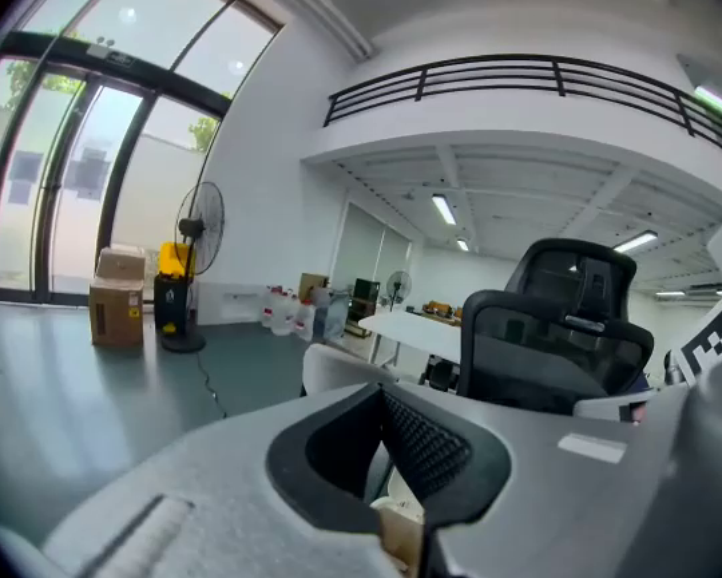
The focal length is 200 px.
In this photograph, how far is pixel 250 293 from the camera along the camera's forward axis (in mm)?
2523

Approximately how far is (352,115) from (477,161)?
1885 mm

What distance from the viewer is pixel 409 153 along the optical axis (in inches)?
92.46

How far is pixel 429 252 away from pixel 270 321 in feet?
17.203

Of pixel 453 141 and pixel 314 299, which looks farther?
pixel 314 299

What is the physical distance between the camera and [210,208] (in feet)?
5.942

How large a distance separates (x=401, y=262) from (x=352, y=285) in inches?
96.78

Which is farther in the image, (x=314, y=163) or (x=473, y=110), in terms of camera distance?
(x=314, y=163)

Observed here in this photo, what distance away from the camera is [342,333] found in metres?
3.572

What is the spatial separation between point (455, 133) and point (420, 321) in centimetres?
168.0

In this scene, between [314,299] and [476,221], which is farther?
[476,221]

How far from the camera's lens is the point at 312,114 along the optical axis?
99.86 inches

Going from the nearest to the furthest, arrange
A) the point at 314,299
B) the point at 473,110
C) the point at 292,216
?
the point at 473,110 → the point at 292,216 → the point at 314,299

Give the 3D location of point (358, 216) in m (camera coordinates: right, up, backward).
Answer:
(-0.056, 1.557, -4.159)

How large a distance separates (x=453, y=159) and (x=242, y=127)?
268.4 centimetres

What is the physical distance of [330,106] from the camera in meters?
2.677

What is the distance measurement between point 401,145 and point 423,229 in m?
4.460

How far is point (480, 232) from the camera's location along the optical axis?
452.6cm

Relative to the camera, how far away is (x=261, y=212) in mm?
2480

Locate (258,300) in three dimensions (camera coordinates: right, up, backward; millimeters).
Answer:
(-1400, -157, -2632)

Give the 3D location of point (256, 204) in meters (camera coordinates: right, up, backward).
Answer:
(-1.384, 1.099, -2.391)

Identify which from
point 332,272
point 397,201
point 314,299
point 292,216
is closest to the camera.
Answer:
point 292,216

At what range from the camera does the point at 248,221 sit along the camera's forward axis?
2.371 metres
